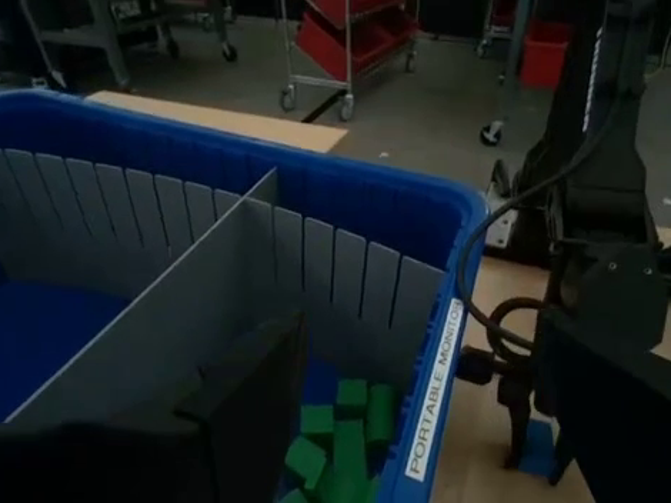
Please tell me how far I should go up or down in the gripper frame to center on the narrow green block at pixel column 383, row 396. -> 23.8 cm down
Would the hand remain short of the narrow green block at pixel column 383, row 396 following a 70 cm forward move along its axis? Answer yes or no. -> no
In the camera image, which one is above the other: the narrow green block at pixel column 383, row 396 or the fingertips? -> the fingertips
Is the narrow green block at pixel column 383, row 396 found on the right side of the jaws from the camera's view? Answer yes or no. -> no
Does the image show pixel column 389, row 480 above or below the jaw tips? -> below
